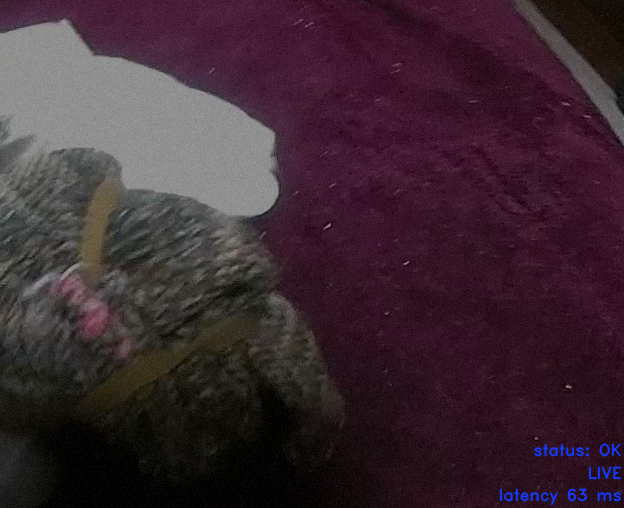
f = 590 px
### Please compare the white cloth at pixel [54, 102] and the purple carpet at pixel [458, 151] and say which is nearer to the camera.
white cloth

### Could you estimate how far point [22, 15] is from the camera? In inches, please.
8.7

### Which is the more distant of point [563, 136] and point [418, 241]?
point [563, 136]

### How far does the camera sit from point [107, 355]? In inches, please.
3.3

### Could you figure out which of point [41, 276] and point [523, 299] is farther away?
point [523, 299]

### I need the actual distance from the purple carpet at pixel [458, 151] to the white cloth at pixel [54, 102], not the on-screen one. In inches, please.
5.2

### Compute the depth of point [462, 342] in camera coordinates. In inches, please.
5.8

